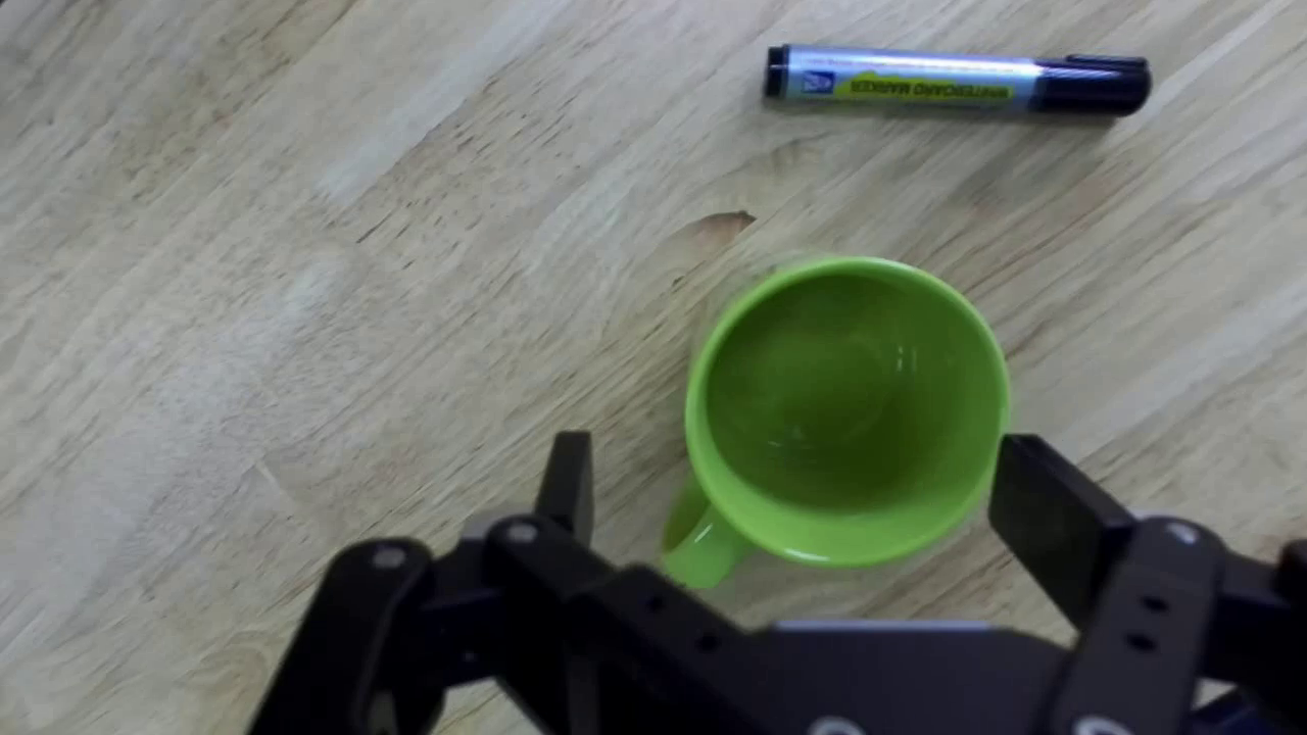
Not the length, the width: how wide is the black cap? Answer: 2 centimeters
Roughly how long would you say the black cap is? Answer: 4 centimeters
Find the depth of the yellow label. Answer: 26 centimeters
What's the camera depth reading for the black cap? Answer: 25 centimeters
